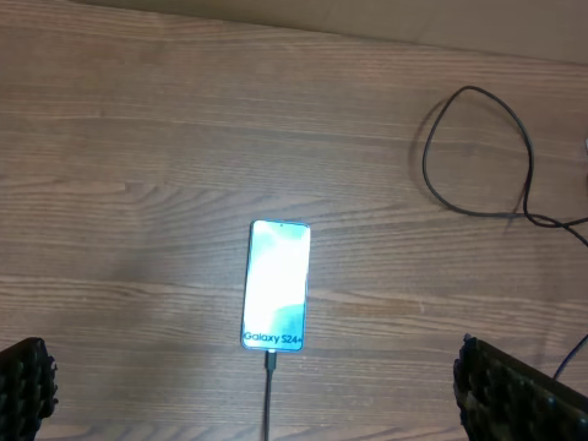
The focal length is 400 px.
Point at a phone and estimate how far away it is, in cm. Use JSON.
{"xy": [276, 279], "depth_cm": 49.5}
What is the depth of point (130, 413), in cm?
45.1
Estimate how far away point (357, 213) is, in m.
0.53
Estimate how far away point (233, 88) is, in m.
0.55
